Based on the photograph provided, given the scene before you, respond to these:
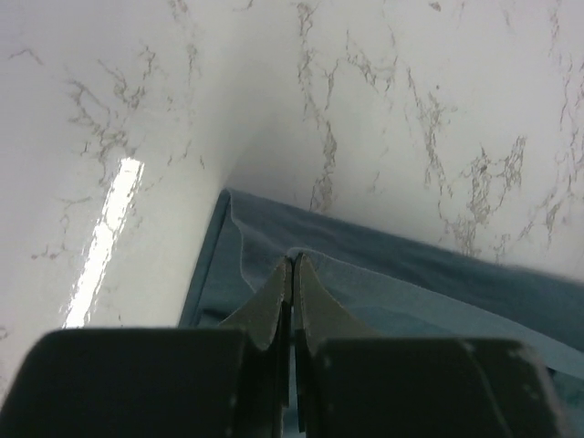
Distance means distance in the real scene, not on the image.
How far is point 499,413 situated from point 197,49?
25.7 cm

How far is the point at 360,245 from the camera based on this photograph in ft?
0.97

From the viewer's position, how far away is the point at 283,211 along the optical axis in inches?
10.71

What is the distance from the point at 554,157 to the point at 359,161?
0.719 feet

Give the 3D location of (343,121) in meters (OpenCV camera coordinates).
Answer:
(0.036, -0.076, 0.277)

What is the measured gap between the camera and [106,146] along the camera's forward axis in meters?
0.23

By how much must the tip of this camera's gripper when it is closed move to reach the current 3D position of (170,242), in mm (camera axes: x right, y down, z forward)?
(-88, -3, 103)

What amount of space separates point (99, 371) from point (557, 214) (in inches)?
17.68

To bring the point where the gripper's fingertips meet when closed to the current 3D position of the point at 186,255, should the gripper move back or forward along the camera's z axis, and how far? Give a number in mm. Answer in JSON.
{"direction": "forward", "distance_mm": 109}

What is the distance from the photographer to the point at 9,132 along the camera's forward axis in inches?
8.32

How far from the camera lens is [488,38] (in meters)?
0.30

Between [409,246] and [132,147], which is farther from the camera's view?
[409,246]

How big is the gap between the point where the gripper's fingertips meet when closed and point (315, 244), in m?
0.13

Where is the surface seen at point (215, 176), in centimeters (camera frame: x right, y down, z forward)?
(-5.8, -3.1, 25.4)

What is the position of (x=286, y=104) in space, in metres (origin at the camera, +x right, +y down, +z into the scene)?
(-0.008, -0.084, 0.260)

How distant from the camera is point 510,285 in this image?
0.36 m

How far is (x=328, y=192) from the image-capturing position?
0.28 metres

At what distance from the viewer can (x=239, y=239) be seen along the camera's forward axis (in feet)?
0.87

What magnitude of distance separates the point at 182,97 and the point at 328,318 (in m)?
0.20

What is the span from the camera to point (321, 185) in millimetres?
281

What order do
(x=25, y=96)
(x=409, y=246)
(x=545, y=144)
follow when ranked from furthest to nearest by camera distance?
(x=545, y=144), (x=409, y=246), (x=25, y=96)

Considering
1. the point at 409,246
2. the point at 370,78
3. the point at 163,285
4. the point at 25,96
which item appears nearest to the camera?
the point at 25,96

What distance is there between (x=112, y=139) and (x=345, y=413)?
0.24 meters

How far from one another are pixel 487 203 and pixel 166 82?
29.7cm

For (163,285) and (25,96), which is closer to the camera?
(25,96)

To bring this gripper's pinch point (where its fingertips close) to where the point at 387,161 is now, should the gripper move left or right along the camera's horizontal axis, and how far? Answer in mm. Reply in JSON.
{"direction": "right", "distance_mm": 76}

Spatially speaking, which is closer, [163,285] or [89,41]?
[89,41]
